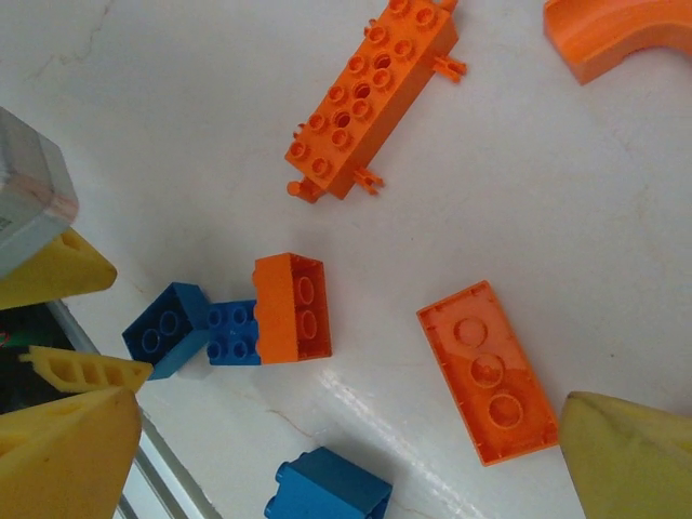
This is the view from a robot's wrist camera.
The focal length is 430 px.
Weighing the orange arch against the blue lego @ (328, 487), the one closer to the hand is the blue lego.
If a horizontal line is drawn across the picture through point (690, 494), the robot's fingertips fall above it.
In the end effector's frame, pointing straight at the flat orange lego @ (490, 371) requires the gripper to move down.
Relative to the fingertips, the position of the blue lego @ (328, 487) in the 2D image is lower.
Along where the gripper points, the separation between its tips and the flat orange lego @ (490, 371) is 2.4 in.
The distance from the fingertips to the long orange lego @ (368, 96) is 5.9 in.
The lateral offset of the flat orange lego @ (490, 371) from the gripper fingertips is 2.2 in right.
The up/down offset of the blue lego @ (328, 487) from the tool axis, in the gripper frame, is 3.4 in down.
